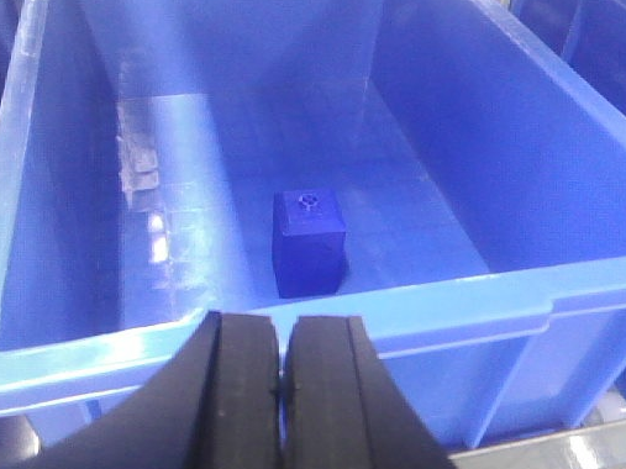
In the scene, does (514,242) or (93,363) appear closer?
(93,363)

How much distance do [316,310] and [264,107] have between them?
0.44 meters

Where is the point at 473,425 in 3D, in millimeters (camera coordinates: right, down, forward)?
(88, 105, 349)

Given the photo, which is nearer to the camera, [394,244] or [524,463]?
[524,463]

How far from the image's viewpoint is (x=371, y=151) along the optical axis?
1.955ft

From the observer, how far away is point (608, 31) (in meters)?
0.51

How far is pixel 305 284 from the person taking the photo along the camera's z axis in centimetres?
44.5

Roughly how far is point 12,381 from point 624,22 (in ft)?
1.63

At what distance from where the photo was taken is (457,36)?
491 millimetres

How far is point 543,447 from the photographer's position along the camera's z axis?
0.38m

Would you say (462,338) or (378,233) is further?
(378,233)

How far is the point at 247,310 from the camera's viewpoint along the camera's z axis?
44.1cm

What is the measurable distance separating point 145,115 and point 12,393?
1.473ft

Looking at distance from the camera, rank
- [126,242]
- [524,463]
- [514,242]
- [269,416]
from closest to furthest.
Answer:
1. [269,416]
2. [524,463]
3. [514,242]
4. [126,242]

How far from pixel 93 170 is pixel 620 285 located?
1.334 ft

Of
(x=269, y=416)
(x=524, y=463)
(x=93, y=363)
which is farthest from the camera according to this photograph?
(x=524, y=463)

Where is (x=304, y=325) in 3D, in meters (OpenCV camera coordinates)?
(-0.002, 0.017, 0.113)

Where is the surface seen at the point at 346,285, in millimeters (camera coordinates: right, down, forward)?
(25, 39, 467)

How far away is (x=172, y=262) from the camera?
0.47 metres

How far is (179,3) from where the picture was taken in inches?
22.78

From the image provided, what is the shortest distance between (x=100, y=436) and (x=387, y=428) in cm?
3.7

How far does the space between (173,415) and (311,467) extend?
19mm

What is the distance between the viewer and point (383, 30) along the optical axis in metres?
0.63
